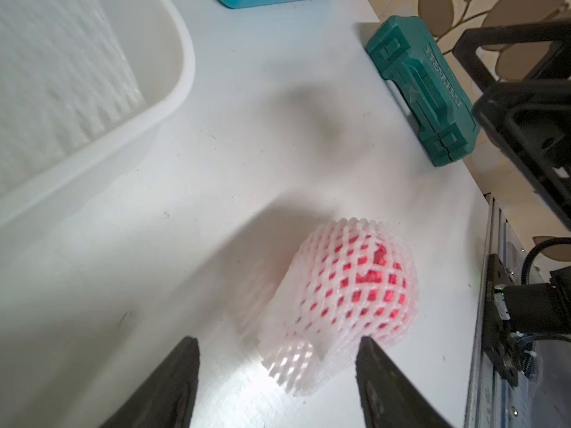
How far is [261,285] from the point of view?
0.163m

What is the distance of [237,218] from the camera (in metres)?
0.166

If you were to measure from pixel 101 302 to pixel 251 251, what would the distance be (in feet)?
0.279

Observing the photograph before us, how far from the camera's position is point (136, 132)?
0.260 ft

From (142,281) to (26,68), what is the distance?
0.303 ft

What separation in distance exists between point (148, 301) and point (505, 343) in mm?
443

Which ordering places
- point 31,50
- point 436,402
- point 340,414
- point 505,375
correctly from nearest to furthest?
point 31,50, point 340,414, point 436,402, point 505,375

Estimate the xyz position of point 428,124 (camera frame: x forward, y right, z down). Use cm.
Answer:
(39.4, 23.0, -13.5)

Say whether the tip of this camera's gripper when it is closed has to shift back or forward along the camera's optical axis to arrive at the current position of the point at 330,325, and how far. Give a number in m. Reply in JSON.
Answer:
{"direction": "forward", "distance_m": 0.027}

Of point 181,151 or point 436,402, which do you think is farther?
point 436,402

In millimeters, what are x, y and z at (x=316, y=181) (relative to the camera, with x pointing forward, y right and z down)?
(226, 29, -28)

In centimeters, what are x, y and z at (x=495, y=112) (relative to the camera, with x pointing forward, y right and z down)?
(12.6, 10.7, -4.9)

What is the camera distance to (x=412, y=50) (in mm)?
373

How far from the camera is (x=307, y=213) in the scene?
0.677ft

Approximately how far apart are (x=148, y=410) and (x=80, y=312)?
75mm

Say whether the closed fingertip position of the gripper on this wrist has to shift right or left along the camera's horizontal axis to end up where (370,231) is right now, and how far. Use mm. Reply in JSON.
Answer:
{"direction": "right", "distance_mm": 54}

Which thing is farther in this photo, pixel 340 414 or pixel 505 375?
pixel 505 375

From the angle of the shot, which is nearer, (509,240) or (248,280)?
(248,280)

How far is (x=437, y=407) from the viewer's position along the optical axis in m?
0.232

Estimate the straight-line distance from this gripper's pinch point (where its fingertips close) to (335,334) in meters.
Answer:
0.039

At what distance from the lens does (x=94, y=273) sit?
4.47 inches

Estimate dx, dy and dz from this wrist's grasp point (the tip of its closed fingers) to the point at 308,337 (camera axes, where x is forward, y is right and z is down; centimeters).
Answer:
(3.0, 1.5, 1.0)

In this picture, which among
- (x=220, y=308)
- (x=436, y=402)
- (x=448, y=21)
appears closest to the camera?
(x=220, y=308)

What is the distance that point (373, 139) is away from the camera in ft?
1.055

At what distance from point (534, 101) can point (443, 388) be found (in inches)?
9.95

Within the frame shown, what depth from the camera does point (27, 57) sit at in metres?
0.071

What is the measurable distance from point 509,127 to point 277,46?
0.721ft
